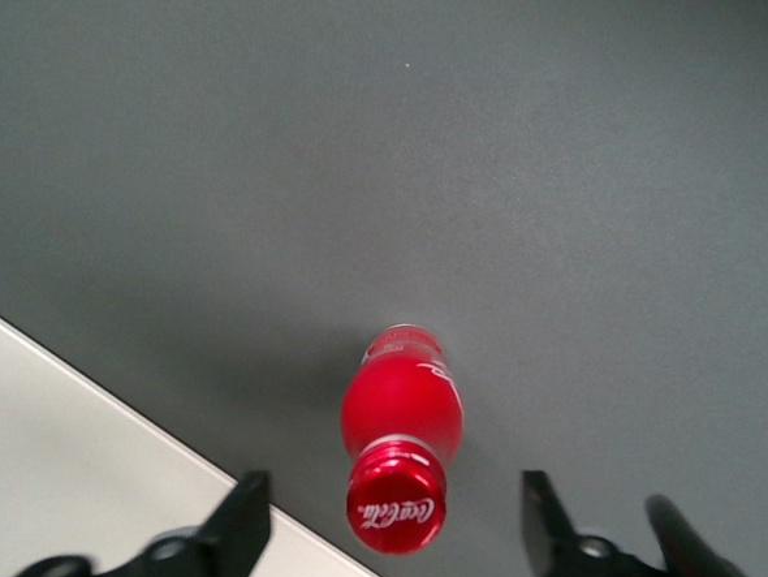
Compared with the tray near (x=117, y=481), the jaws are further to the right in the image.
Against the coke bottle near (x=401, y=413), in depth from the camera, the tray near (x=117, y=481) is farther.
best vertical move in the frame to get closer to the coke bottle near (x=401, y=413): up
For the coke bottle near (x=401, y=413) to get to the tray near (x=117, y=481), it must be dragged across the image to the left.
